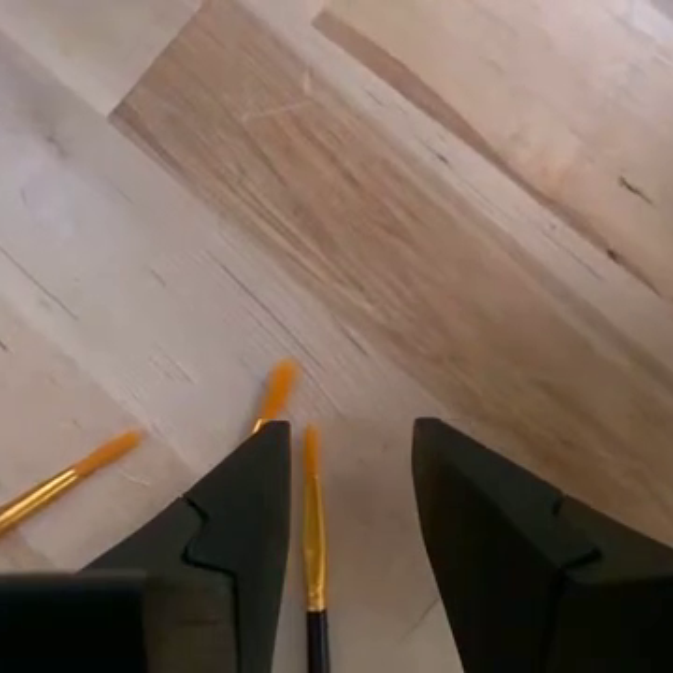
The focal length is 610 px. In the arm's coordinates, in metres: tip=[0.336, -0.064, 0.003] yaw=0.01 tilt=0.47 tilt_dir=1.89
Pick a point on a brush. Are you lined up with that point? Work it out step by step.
Brush: pixel (311, 515)
Where the gripper would land: (366, 433)
Offset right in the picture: about -0.011 m
Offset up in the picture: about -0.016 m
Picture right, in the arm's axes = (cos(yaw), sin(yaw)) = (cos(0.01), sin(0.01)) = (1.000, 0.010)
Picture up, in the arm's axes = (-sin(yaw), cos(yaw)) = (-0.010, 1.000)
Move = offset right * picture right + offset up * picture up = -0.011 * (1.000, 0.010) + (-0.016) * (-0.010, 1.000) = (-0.011, -0.016) m
New position = tip + move = (0.336, -0.064) + (-0.011, -0.016) = (0.325, -0.080) m
Distance to move = sqrt((-0.011)^2 + (-0.016)^2) = 0.019 m
Lined up (within 0.02 m)? 0.019 < 0.02, so yes
